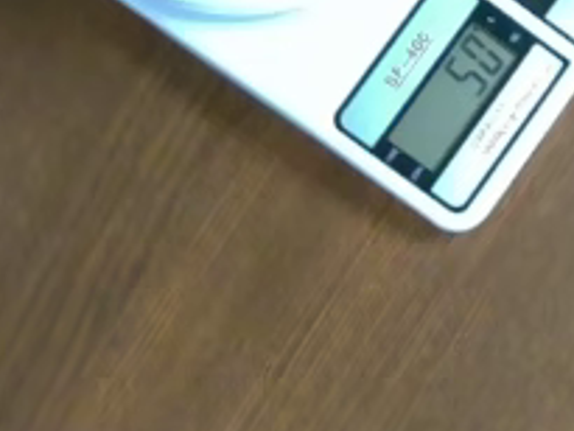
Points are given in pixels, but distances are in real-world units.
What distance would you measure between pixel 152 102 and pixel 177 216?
44mm

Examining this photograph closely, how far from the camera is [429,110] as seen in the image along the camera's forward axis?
315 millimetres

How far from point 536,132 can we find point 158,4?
5.36 inches

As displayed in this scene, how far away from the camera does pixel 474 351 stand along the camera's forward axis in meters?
0.32

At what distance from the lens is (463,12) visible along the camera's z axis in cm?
31.6

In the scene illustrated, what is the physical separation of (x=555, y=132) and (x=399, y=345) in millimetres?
97

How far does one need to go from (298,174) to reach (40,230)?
0.10m

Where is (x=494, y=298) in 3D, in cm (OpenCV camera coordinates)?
(7.5, 3.0, 32.1)

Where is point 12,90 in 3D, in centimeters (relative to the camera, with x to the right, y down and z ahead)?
(-9.9, -4.6, 36.3)

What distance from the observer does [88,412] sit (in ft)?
1.12

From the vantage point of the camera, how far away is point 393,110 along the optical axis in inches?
12.42

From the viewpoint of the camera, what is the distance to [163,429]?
33.6 centimetres

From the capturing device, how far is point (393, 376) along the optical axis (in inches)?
12.73

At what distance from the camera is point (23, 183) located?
1.173 feet

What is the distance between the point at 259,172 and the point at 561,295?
119 mm

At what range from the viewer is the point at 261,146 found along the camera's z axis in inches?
13.51

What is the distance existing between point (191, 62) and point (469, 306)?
0.448 ft

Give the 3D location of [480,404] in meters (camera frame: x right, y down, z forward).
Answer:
(0.069, 0.067, 0.316)
